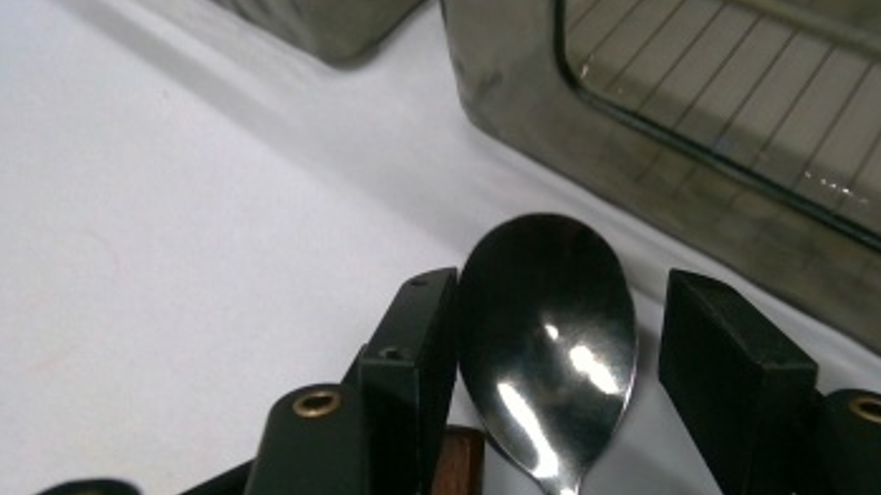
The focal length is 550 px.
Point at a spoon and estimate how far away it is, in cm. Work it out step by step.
Pixel: (546, 304)
Endpoints: (474, 396), (630, 391)
Size in pixels = sqrt((630 - 474)^2 + (396 - 391)^2) = 156 px
Actual size: about 2.5 cm
Depth = focal length * actual size / size in pixels = 550 * 2.5 / 156 = 8.8 cm
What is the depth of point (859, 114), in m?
0.071
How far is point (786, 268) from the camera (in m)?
0.106
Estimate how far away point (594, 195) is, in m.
0.132
